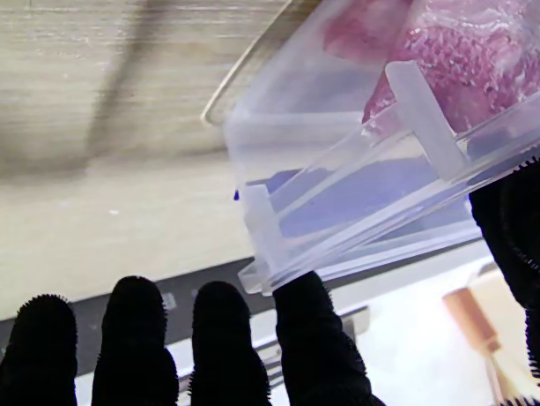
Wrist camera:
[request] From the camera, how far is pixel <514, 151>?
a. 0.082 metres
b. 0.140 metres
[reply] a
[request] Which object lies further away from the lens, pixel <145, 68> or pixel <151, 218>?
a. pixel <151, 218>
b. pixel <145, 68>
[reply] a
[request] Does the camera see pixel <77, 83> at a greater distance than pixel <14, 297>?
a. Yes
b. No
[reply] b
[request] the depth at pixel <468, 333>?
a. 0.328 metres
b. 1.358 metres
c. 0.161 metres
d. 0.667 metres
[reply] d
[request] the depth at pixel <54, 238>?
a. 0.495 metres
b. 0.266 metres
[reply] b
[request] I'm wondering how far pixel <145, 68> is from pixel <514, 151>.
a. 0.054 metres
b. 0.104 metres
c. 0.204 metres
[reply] b
